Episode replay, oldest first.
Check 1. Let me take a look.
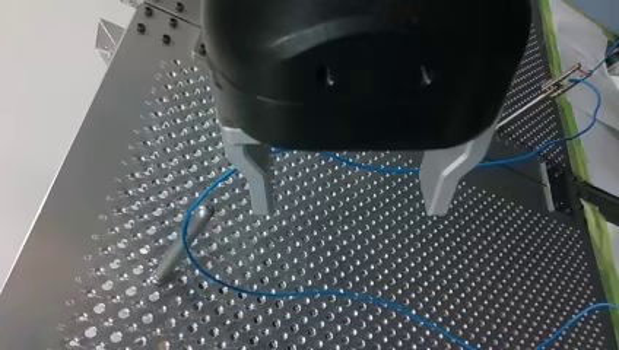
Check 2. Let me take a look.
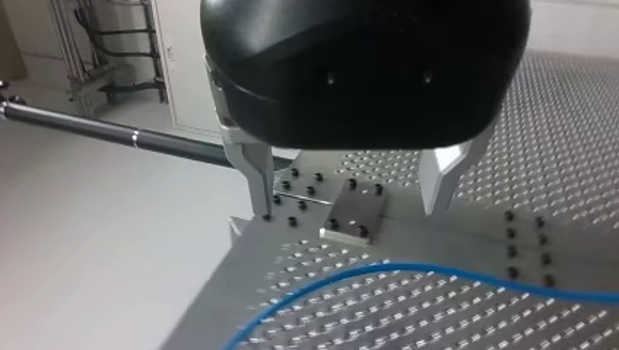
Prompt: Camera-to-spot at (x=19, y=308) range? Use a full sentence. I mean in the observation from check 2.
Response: The photo places the spot at (x=19, y=308) at a depth of 134.8 cm.

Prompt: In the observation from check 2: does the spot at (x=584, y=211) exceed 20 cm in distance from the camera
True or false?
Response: True.

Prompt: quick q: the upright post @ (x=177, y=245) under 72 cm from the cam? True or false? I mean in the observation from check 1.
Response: True.

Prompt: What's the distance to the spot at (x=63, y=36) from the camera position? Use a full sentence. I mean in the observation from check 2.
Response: From the lens, the spot at (x=63, y=36) is about 200.5 cm away.

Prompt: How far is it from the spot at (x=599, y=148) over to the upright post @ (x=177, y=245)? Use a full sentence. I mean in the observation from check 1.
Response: A string stretched from the spot at (x=599, y=148) to the upright post @ (x=177, y=245) would measure 94.0 cm.

